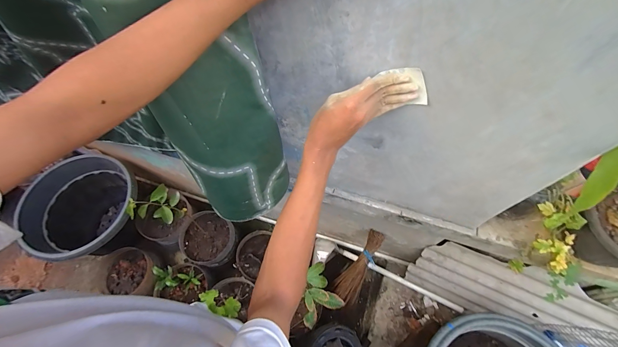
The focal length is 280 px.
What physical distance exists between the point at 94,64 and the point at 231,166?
28.4cm

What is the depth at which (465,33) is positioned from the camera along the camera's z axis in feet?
1.06

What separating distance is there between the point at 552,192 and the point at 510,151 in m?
0.28

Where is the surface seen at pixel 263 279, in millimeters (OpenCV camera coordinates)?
(-66, 155, 404)

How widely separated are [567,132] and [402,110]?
22.4 centimetres

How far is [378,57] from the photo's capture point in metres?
0.39

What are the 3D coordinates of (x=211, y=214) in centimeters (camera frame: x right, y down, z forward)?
(-48.8, 20.8, 140.0)

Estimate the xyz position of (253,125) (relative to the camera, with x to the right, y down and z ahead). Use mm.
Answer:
(-102, -89, 517)

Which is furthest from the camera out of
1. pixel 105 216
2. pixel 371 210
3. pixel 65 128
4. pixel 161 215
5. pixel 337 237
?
pixel 105 216

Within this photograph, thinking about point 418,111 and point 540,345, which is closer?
point 418,111

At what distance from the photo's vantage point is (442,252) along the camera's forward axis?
106.1 cm

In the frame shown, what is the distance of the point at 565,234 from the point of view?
0.63 meters

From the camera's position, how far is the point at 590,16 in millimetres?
267

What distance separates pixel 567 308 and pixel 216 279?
54.11 inches

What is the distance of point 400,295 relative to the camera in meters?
1.30

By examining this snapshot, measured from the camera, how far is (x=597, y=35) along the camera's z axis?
0.28 meters

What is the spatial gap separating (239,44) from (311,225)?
0.935 ft

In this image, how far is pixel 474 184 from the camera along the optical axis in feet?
1.90

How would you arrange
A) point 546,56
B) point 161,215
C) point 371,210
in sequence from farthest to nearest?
1. point 161,215
2. point 371,210
3. point 546,56

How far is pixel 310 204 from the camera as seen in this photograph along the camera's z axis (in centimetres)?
42.6

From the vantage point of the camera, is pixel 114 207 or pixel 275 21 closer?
pixel 275 21

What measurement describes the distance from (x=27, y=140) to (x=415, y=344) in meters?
1.40

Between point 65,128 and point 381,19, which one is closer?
point 65,128
